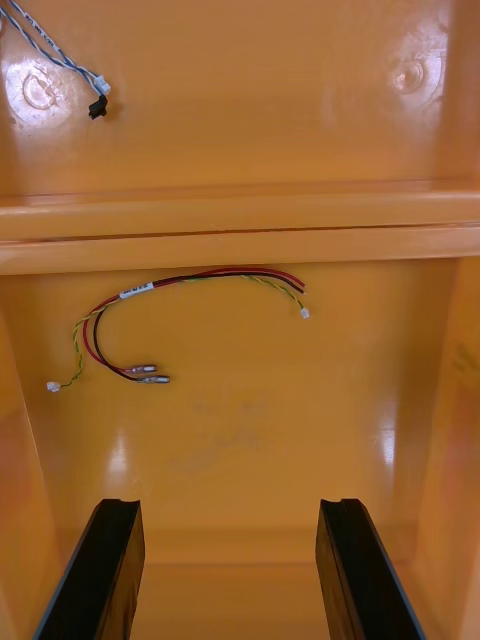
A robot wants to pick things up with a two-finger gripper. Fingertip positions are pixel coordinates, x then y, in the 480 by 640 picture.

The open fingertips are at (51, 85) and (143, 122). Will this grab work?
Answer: Yes

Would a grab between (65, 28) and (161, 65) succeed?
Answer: No

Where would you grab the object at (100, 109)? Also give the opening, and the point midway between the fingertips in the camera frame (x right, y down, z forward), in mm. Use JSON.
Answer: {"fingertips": [[75, 110], [130, 100]], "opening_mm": 32, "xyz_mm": [-73, -122, 222]}

